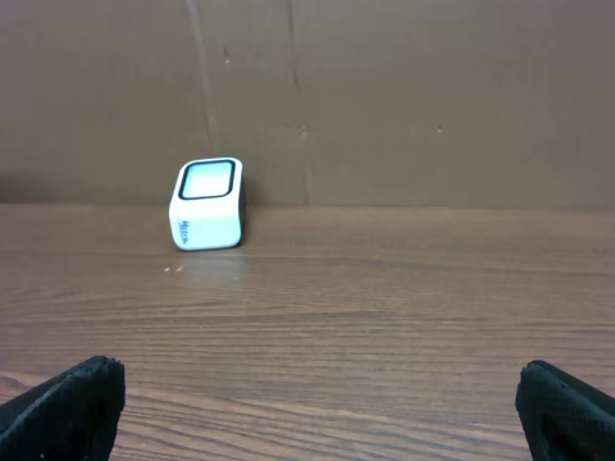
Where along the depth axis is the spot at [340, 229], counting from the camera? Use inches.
22.7
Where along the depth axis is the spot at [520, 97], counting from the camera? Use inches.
20.5
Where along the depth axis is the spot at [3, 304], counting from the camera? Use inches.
18.8
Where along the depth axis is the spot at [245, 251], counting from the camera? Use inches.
21.4
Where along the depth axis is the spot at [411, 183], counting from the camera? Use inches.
23.8
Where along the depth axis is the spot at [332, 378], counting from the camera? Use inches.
13.2
